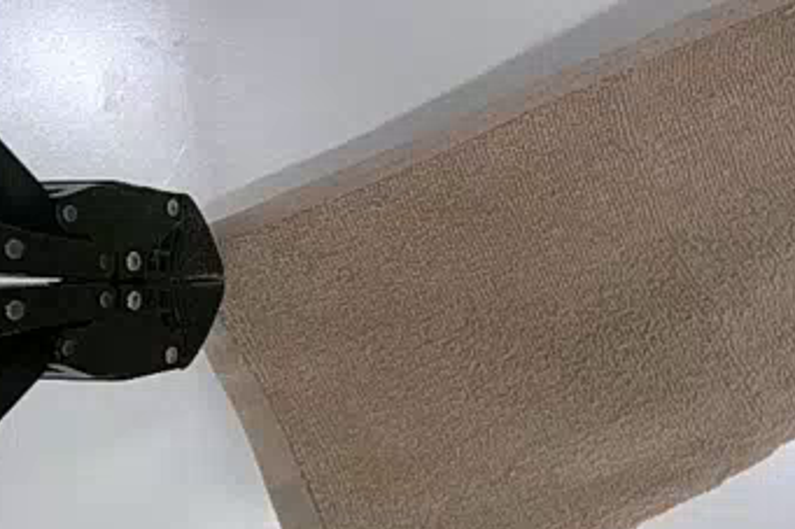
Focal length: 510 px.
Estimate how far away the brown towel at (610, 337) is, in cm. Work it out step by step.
Actual size ≈ 19.3 cm
Edges: (510, 101), (680, 500)
Apparent size = √((680 - 510)² + (500 - 101)²) = 434 px
Distance = focal length · actual size / apparent size = 510 · 19.3 / 434 = 22.7 cm
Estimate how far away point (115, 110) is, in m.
0.200
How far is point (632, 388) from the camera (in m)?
0.221
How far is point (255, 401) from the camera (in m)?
0.221
